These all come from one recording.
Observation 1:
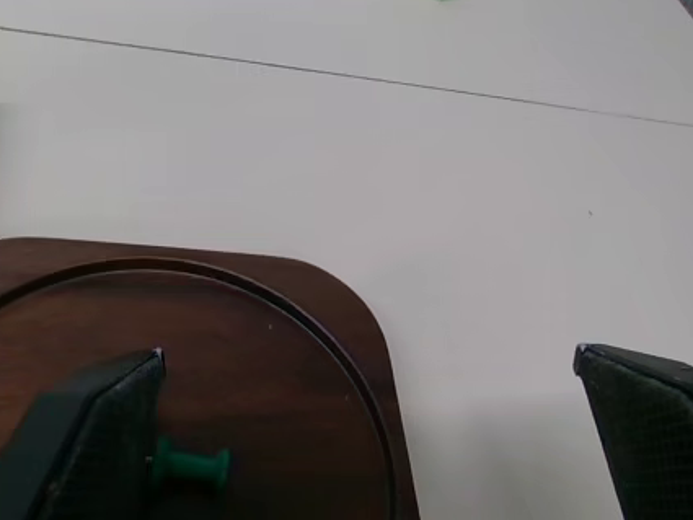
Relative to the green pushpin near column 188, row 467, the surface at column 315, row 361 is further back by 2.6 cm.
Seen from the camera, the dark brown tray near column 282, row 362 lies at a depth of 13.4 cm.
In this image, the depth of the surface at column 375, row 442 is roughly 12.7 cm.
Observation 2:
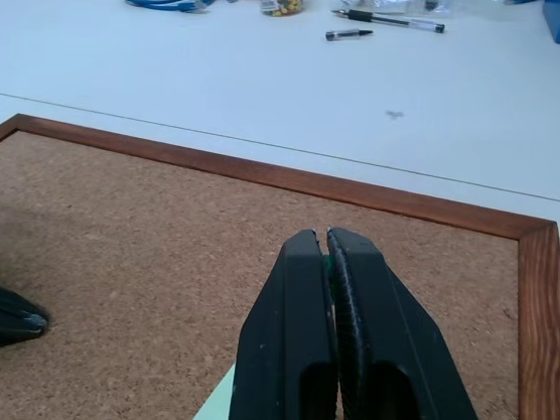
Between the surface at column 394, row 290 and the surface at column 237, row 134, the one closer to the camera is the surface at column 394, row 290.
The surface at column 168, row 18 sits 51.0 cm from the camera.
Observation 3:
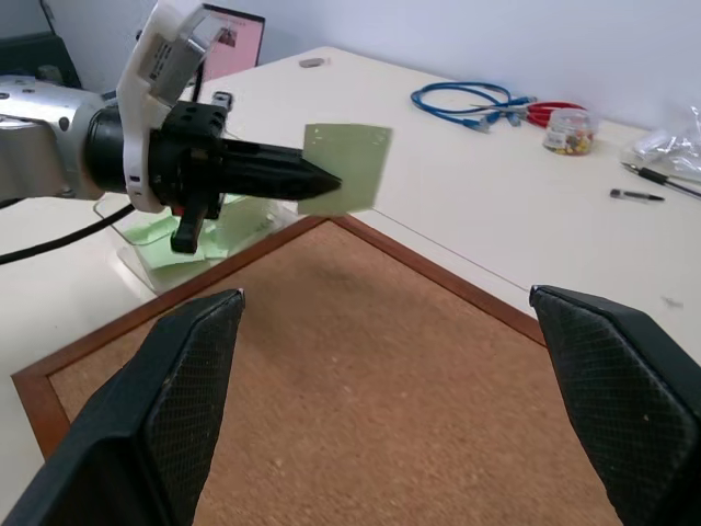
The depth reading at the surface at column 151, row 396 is 6.0 cm.
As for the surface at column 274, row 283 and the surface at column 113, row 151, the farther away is the surface at column 274, row 283.
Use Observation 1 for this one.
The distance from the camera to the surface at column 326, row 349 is 13.9 cm.
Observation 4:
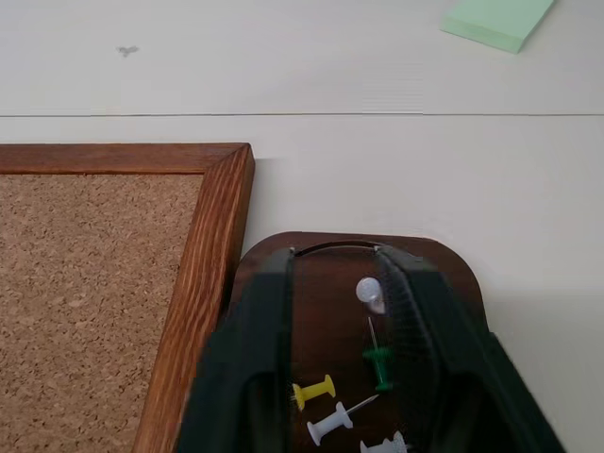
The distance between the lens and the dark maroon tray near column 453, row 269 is 14.5 cm.
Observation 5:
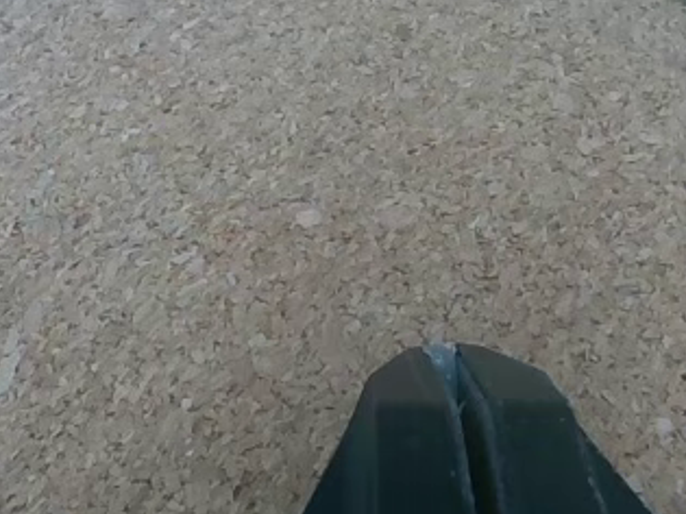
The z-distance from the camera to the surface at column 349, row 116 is 13.5 cm.
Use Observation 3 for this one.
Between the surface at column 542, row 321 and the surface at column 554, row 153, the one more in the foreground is the surface at column 542, row 321.
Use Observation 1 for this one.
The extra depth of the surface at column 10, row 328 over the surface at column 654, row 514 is 3.9 cm.
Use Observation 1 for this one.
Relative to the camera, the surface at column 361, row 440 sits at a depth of 12.7 cm.
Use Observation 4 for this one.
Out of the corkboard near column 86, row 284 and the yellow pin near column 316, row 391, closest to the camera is the yellow pin.
